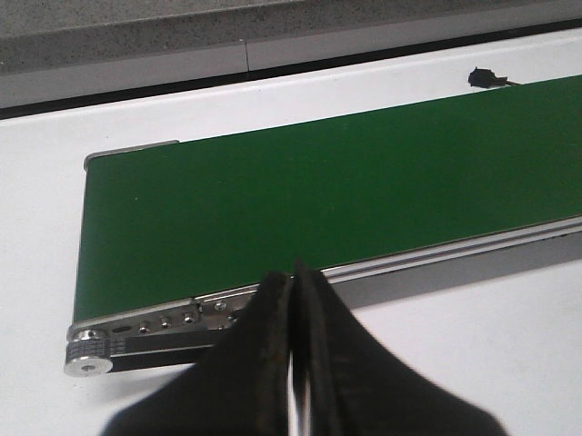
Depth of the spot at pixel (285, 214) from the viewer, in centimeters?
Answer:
33.6 cm
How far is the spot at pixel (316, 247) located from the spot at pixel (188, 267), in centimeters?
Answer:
8.9 cm
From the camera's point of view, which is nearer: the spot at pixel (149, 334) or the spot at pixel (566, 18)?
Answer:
the spot at pixel (149, 334)
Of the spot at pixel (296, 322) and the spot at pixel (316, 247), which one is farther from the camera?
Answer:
the spot at pixel (316, 247)
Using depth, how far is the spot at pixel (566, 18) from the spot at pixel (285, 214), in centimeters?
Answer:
53.4 cm
